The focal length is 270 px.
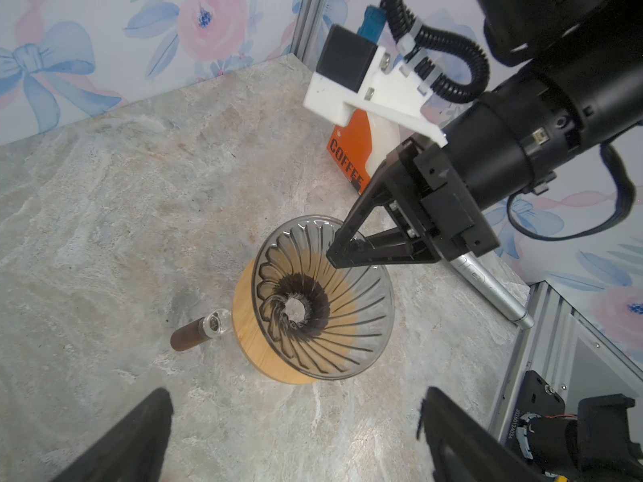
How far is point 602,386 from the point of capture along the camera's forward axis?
20.85 inches

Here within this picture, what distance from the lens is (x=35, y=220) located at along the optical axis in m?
0.293

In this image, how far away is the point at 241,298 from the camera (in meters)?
0.229

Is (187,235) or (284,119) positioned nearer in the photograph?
(187,235)

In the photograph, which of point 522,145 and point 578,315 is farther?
point 578,315

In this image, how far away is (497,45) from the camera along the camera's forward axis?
0.519 ft

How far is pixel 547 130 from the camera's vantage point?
15.4cm

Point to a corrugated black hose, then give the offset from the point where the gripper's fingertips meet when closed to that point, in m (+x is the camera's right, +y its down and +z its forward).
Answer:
[461,43], offset (0.089, -0.159, 0.074)

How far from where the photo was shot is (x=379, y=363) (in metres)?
0.385

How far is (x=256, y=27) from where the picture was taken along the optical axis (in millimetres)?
533

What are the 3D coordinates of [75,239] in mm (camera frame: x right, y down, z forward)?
(-299, -1, 302)

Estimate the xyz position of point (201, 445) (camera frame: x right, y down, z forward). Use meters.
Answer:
(-0.125, 0.200, 0.268)

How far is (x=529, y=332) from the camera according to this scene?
0.522m

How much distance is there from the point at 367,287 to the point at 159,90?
483mm

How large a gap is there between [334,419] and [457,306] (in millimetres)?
286

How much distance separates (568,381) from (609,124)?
0.529 m

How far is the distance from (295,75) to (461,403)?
0.650m

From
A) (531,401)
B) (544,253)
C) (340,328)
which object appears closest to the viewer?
(340,328)
